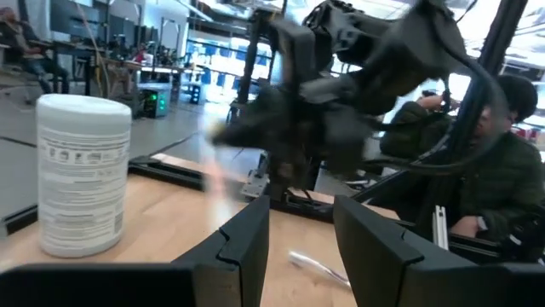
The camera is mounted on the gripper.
- How far is pixel (x=112, y=89) located from pixel (x=8, y=177)?
A: 2.190m
B: 3.531m
C: 1.358m
- A
- I need to know which of pixel (x=8, y=177) and pixel (x=54, y=212) is farther from the camera.
A: pixel (x=54, y=212)
B: pixel (x=8, y=177)
- B
- Estimate the distance from the camera to pixel (x=356, y=49).
A: 0.429m
B: 0.279m
- B
- Could you check if pixel (x=112, y=89) is closer to the camera than 1.7m?
A: No
B: Yes
- A
- Taking depth into account, what's the distance between pixel (x=0, y=159) and pixel (x=54, y=212)?
A: 2.776m
B: 4.747m
- A
- is pixel (x=361, y=281) more distant from the lens than pixel (x=277, y=151)
A: No
B: Yes
- A
- What's the as-the-crow-flies distance from pixel (x=361, y=281) to pixel (x=277, y=151)?
A: 0.614m
B: 0.199m
C: 0.349m
D: 0.113m
- B
